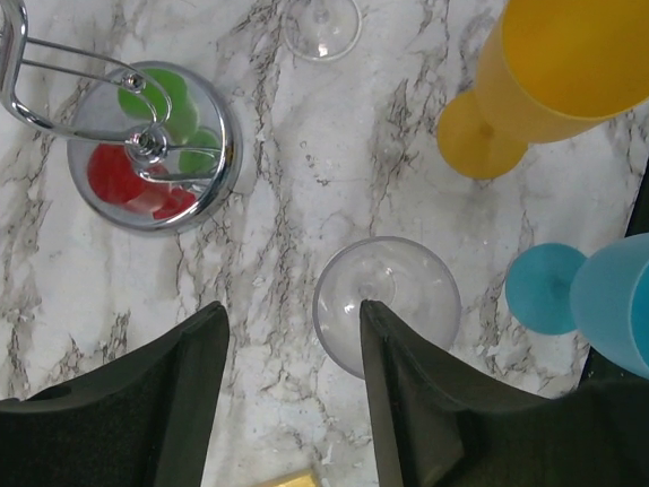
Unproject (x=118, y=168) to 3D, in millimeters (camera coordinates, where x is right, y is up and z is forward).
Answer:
(-169, 61, 360)

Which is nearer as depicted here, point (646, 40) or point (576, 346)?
point (646, 40)

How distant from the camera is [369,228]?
37.1cm

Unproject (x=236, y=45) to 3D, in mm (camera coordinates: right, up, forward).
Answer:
(-76, 170, 384)

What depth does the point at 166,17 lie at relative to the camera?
38.8cm

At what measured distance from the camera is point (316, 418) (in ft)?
1.199

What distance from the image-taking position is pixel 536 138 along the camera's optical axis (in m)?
0.251

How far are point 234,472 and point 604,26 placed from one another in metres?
0.403

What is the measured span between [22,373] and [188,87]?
288 millimetres

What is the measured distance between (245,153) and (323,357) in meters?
0.185

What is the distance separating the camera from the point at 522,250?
1.196ft

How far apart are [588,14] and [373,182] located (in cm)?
18.1

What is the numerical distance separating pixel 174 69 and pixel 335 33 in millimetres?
138

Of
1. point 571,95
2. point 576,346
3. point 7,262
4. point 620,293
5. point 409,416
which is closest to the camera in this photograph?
point 409,416

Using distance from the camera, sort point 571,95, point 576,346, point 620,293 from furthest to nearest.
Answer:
1. point 576,346
2. point 571,95
3. point 620,293

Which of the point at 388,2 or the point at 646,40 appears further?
the point at 388,2

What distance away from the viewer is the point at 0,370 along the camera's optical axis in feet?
1.246

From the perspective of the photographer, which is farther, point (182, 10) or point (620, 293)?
point (182, 10)

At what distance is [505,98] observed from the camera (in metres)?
0.228

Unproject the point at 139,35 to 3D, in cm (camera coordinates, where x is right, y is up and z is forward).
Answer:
(-16.3, 18.3, 38.8)

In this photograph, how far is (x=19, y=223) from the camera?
385mm

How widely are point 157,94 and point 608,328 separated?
349mm

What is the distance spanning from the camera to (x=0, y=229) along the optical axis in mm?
386
